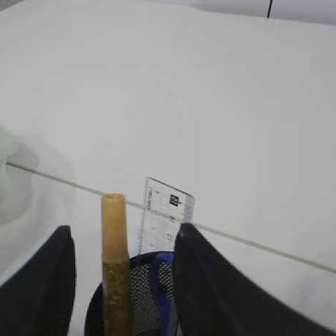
From the camera, how far is the ruler at <163, 214>? Measure in centimetres. 18.8 cm
Looking at the image, how far left or right of the fingertips is the ruler at <163, 214>? Measure in centimetres. 2.3 cm to the right
